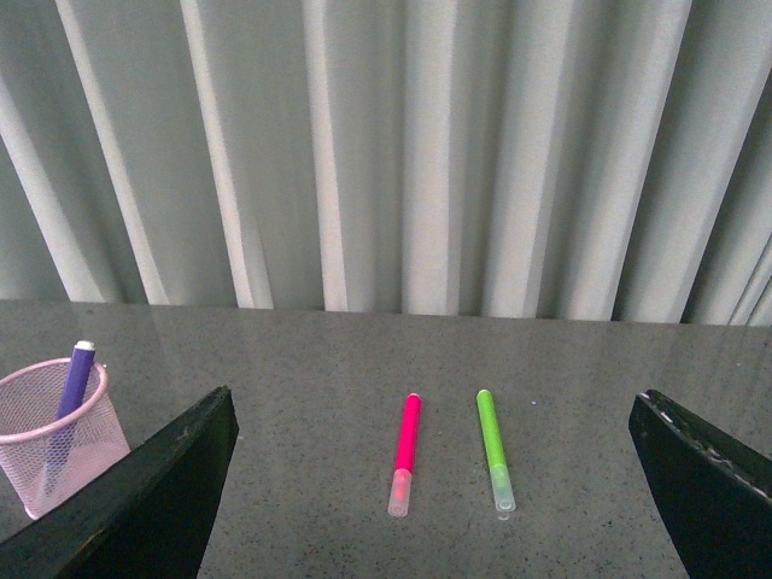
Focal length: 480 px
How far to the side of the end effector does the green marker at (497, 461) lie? 8.6cm right.
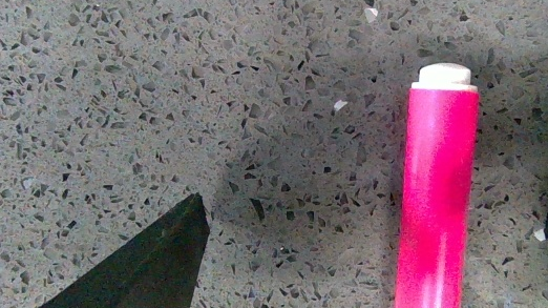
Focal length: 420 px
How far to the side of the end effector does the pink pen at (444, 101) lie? 1.5cm right.
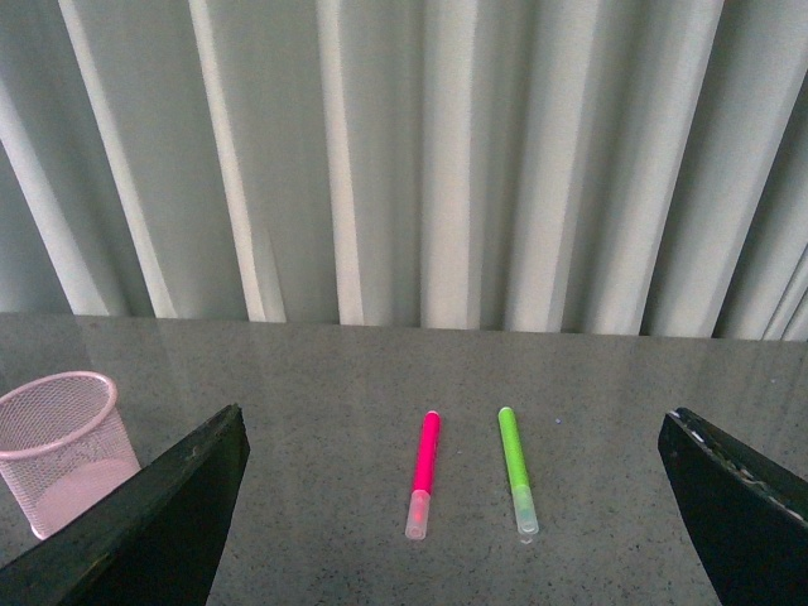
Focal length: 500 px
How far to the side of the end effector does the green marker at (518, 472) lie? 8.7cm right.
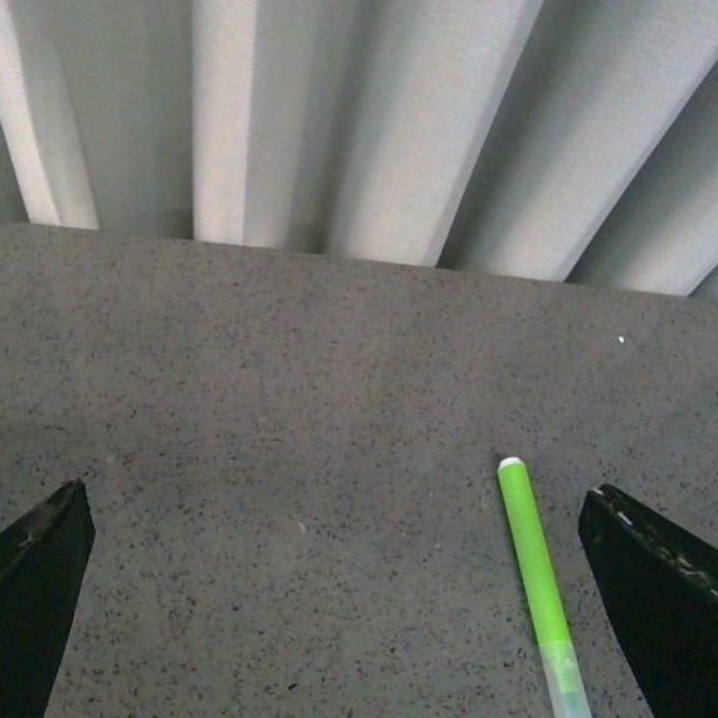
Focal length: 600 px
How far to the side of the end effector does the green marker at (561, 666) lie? 12.1cm right.
